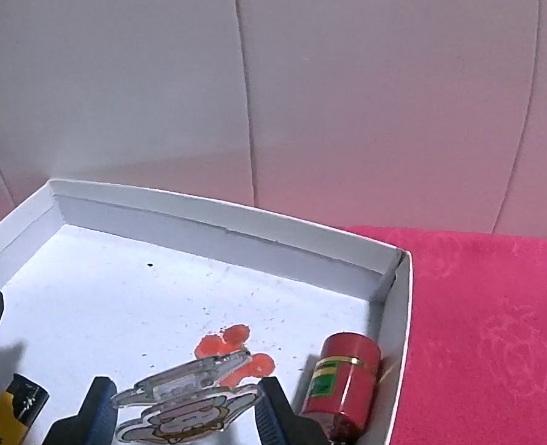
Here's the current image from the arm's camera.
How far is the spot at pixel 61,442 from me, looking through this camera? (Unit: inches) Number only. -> 2.7
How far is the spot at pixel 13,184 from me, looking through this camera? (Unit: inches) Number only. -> 9.7
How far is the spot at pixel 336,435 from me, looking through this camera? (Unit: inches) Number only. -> 5.5
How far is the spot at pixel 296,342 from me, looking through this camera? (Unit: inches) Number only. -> 7.5
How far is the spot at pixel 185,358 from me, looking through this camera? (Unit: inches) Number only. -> 7.0
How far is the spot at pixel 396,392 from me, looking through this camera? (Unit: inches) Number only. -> 5.0
